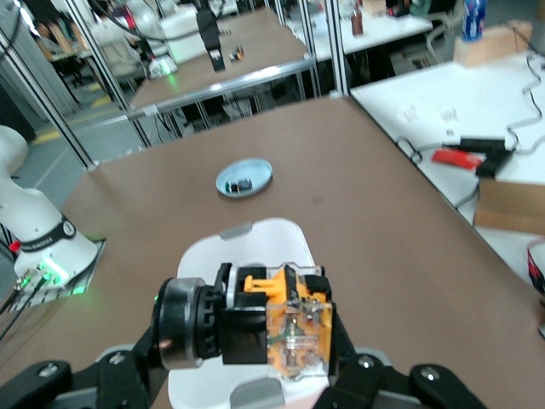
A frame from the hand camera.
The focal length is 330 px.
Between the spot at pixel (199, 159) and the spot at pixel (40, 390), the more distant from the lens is the spot at pixel (199, 159).
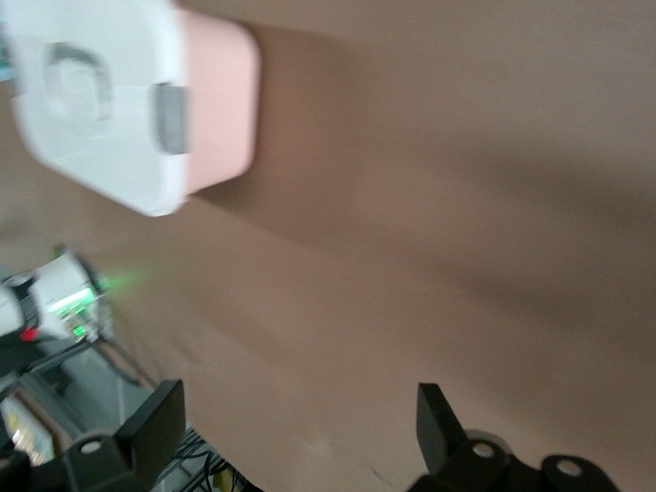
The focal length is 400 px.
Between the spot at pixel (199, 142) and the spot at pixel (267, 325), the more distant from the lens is the spot at pixel (267, 325).
